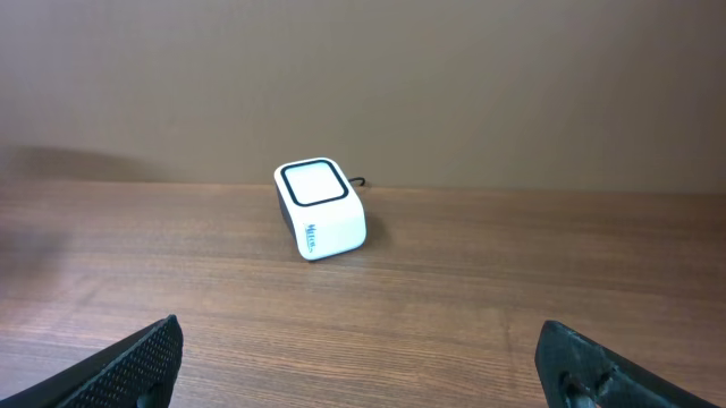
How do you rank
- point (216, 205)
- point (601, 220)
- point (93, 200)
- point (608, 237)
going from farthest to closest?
point (93, 200), point (216, 205), point (601, 220), point (608, 237)

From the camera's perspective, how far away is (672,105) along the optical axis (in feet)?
1.659

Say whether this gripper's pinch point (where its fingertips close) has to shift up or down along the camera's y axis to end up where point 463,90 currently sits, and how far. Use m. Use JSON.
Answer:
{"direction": "up", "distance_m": 0.202}

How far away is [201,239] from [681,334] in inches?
21.38

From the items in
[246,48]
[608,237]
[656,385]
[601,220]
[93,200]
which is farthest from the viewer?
[93,200]

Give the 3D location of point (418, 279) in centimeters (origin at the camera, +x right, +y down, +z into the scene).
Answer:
(6.5, 8.5, 41.0)

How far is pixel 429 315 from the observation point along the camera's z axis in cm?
35.8

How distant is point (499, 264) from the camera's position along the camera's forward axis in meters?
0.426

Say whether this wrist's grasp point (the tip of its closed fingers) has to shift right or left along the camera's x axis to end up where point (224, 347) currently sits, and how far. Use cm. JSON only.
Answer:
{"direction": "left", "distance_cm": 12.3}

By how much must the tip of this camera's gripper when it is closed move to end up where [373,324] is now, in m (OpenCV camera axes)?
(0.014, 0.081, 0.256)

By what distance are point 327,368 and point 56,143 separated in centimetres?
74.7

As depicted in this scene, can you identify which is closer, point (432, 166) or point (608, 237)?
point (608, 237)

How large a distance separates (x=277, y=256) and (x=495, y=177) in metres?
0.368

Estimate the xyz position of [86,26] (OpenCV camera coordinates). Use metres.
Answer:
(-0.445, -0.289, 0.595)

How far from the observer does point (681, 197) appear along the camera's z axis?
54.8 centimetres

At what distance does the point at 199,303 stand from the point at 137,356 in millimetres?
346

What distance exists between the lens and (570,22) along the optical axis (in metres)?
0.480

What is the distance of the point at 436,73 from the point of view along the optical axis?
0.538 meters

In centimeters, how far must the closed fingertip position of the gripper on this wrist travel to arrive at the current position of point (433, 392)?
22.8

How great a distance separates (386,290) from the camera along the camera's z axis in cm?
39.5

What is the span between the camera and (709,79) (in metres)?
0.484

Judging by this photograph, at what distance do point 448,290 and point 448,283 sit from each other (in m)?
0.011

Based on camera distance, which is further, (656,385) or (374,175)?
(374,175)

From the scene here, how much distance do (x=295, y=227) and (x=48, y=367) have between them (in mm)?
257

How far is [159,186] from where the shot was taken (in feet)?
2.276

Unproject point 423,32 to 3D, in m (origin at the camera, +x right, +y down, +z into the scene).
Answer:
(0.091, -0.241, 0.516)

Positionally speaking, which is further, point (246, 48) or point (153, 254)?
point (246, 48)
